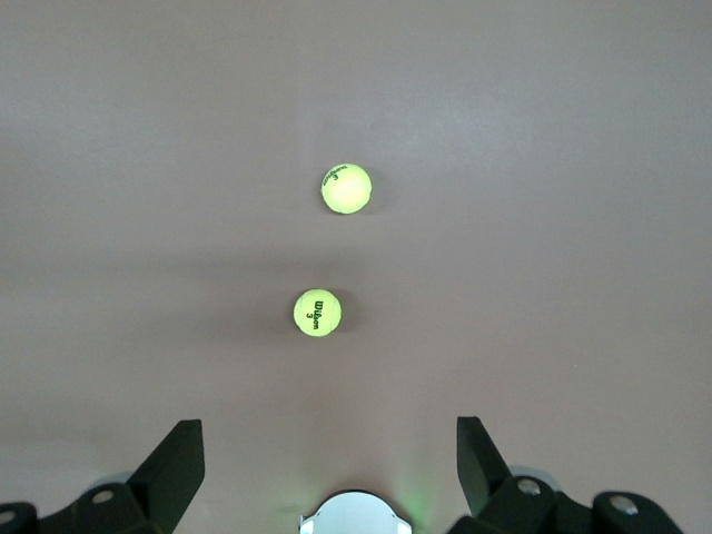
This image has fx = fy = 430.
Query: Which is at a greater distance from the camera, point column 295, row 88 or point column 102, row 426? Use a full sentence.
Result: Comparing point column 295, row 88 with point column 102, row 426, the object at greater depth is point column 102, row 426.
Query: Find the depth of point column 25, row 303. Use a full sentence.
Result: The camera sees point column 25, row 303 at a depth of 26.4 inches.
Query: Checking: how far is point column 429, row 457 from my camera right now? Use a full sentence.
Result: The z-distance from the camera to point column 429, row 457 is 28.2 inches.
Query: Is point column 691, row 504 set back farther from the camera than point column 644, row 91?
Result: yes
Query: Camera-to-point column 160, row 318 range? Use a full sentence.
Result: Seen from the camera, point column 160, row 318 lies at a depth of 26.5 inches.
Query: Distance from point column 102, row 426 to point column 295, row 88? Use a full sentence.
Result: The Euclidean distance from point column 295, row 88 to point column 102, row 426 measures 24.8 inches.
